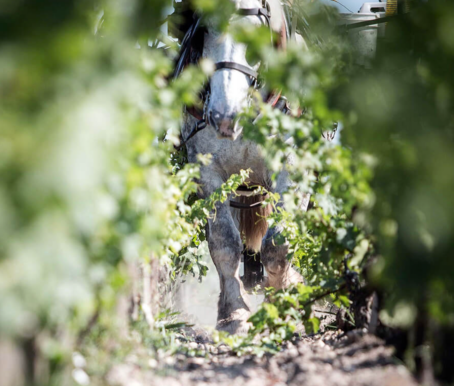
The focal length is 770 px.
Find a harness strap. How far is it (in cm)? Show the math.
Position in the image: (237, 68)
Edges: (216, 63), (258, 73)
Span in pixels = sqrt((258 - 216)^2 + (73 - 63)^2) = 43 px
True span ≈ 22.0 cm
Distance = focal length * true span / span in pixels = 770 * 22.0 / 43 = 394.0 cm
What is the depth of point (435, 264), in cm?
243.9
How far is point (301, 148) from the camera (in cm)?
298.2
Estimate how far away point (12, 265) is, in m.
2.188
